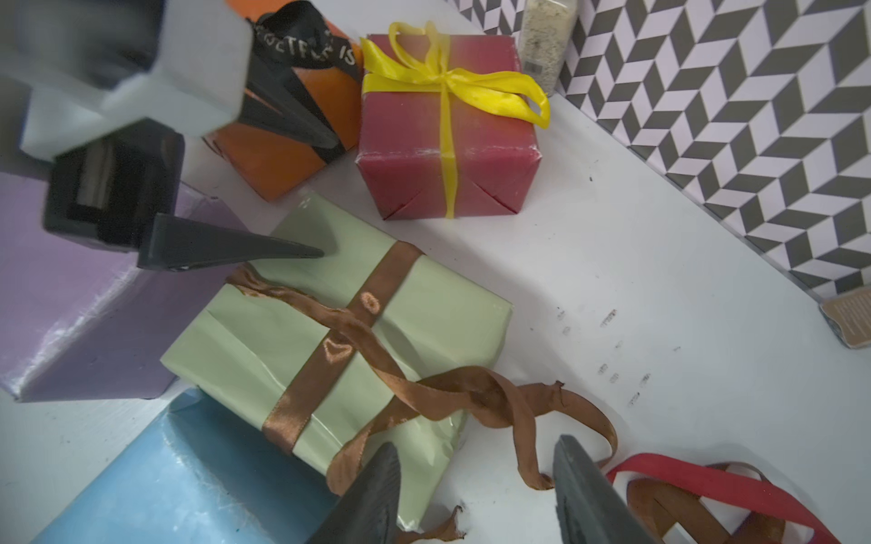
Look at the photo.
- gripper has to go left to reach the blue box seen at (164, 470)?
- yes
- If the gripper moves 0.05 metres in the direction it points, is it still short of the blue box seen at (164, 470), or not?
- no
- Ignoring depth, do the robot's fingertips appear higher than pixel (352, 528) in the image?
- yes
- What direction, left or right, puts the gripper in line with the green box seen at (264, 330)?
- left
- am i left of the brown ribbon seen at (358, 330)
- no
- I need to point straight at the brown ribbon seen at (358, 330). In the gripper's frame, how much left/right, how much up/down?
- 2.2 inches left / 0.8 inches down
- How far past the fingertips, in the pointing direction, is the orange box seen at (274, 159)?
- 8.8 inches
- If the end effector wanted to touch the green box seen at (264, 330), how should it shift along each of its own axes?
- 4.6 inches left / 0.8 inches down / 3.6 inches forward
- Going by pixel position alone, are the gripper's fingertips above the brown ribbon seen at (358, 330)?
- no
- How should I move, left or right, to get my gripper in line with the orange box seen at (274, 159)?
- left
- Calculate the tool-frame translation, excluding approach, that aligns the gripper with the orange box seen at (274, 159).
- 6.3 inches left / 2.2 inches up
